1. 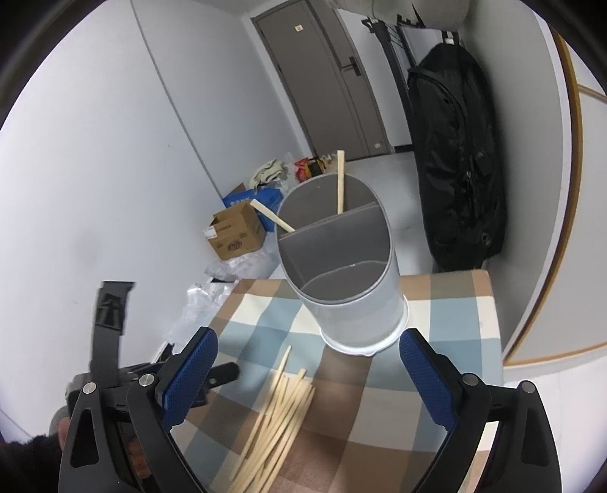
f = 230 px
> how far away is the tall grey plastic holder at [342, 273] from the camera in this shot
21.1cm
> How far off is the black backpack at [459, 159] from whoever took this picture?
27.1cm
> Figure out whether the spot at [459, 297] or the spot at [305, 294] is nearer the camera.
The spot at [305, 294]
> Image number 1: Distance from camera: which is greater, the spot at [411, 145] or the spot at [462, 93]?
The spot at [411, 145]
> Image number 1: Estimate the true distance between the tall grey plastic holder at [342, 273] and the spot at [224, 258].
111.0cm
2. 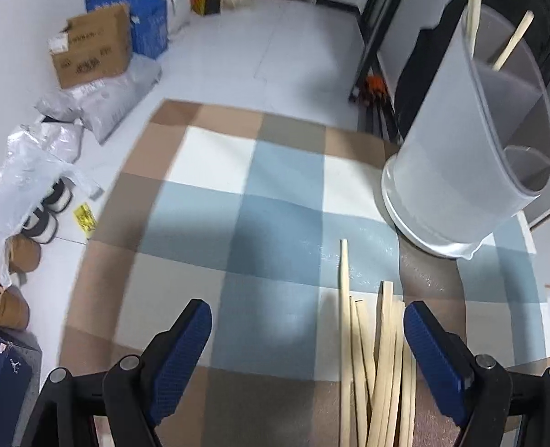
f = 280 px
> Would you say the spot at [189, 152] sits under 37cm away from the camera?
Yes
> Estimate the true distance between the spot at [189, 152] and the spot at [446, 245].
21.9cm
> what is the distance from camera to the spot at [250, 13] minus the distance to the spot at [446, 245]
121.3cm
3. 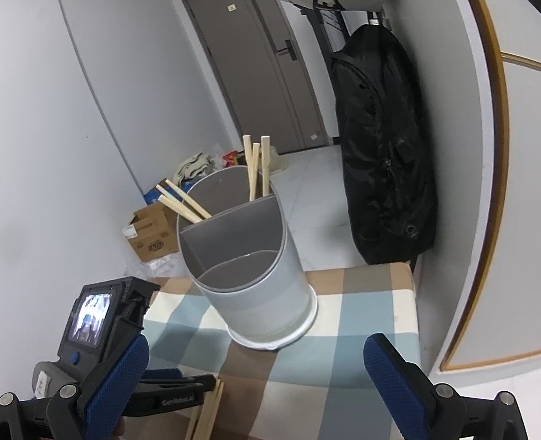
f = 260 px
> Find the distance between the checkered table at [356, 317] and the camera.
26.2cm
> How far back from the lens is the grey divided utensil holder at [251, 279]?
23.0cm
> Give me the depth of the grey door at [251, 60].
209.4cm
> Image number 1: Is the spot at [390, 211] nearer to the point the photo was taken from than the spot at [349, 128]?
Yes
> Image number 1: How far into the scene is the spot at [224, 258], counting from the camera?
120.7cm
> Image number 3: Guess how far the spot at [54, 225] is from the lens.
81.0cm
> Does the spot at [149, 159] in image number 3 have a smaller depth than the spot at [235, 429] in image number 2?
No
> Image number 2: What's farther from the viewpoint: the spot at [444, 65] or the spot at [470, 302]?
The spot at [470, 302]
